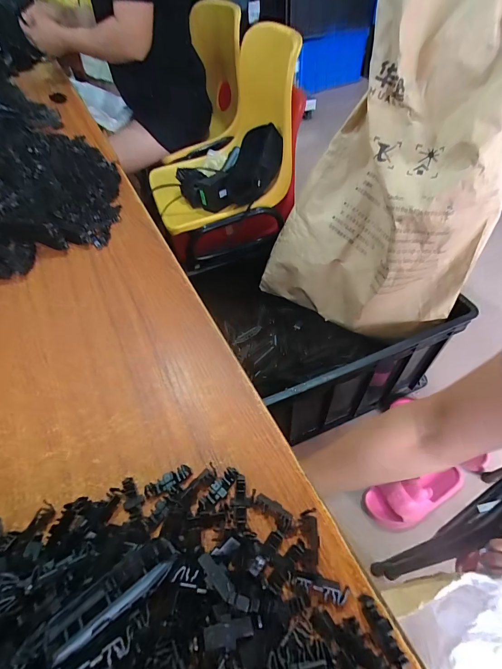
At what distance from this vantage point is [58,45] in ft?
2.959

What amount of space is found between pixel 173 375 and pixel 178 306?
0.289 feet

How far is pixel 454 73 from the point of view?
1.702ft

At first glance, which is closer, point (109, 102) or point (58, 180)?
point (58, 180)

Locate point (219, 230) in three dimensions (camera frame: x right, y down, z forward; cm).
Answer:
(-7.6, -25.4, 79.8)

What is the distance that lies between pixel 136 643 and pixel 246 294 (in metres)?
0.757

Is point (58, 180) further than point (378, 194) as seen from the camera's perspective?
No

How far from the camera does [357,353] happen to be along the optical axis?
73.5 centimetres

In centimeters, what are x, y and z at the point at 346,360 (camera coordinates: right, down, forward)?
(21.2, 5.9, 72.3)

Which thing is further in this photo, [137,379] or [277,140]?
[277,140]

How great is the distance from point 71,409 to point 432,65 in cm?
72.3

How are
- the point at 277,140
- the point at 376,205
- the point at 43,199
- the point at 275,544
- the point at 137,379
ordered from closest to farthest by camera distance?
the point at 275,544 → the point at 137,379 → the point at 43,199 → the point at 376,205 → the point at 277,140

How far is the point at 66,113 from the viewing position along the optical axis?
0.757 meters

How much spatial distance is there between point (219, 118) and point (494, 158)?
101.7 centimetres

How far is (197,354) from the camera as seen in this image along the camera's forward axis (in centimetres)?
31.4

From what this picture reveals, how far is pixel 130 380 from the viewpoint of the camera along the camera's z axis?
0.962 ft

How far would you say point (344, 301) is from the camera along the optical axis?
2.378 feet

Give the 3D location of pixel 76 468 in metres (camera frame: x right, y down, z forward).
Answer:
(-0.136, 0.105, 0.255)

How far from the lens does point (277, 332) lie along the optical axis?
0.791 metres

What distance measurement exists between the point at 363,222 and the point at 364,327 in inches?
8.84

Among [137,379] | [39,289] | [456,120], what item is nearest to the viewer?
[137,379]

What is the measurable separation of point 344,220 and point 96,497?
66.1 centimetres

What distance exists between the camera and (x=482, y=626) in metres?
0.322
